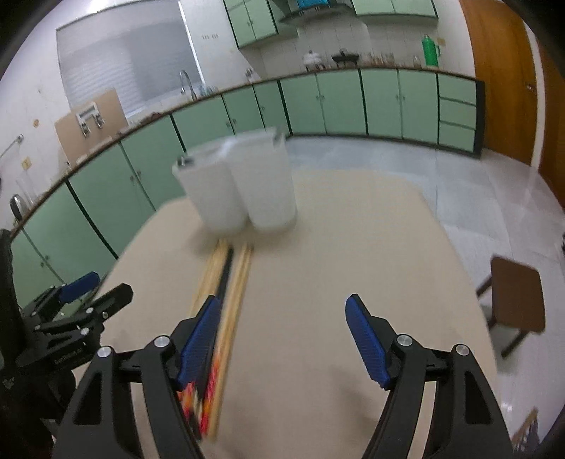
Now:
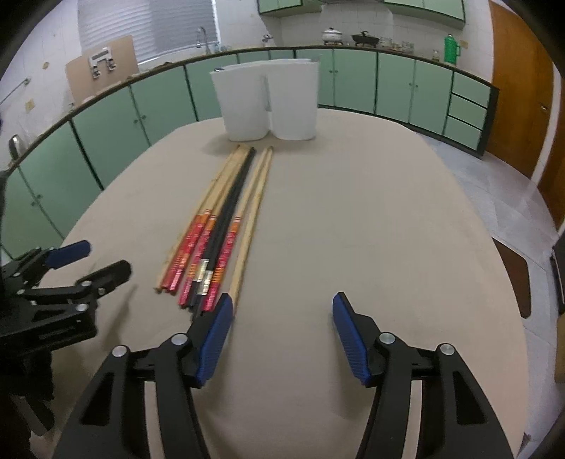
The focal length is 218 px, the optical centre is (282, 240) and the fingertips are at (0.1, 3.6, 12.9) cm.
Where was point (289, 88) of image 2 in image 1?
[256, 180]
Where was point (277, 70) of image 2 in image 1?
[240, 164]
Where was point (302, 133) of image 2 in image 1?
[281, 219]
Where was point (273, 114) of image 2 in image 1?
[246, 204]
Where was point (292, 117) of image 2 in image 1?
[267, 208]
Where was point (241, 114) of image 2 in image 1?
[216, 210]
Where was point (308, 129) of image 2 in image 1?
[286, 212]
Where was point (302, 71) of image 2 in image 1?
[265, 159]
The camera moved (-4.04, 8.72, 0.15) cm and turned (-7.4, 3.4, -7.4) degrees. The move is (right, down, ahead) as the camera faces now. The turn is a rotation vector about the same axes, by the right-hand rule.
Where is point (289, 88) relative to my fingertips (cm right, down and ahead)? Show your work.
Same point in image 1: (256, 180)
Lens distortion: too large to triangulate
Estimated depth ≈ 22.1 cm
Right of the camera ≈ 0.8 cm
Down from the camera ≈ -18.8 cm
Offset = (right, down, depth) - fingertips = (0.8, -18.8, 22.1) - (0.1, 3.6, 12.9) = (0.7, -22.4, 9.2) cm
Between the fingers? no
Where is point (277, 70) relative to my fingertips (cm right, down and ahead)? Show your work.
Same point in image 1: (240, 164)
Lens distortion: too large to triangulate
Estimated depth ≈ 20.3 cm
Right of the camera ≈ -0.6 cm
Down from the camera ≈ -20.5 cm
Offset = (right, down, depth) - fingertips = (-0.6, -20.5, 20.3) - (0.1, 3.6, 12.9) = (-0.7, -24.1, 7.4) cm
Between the fingers? no
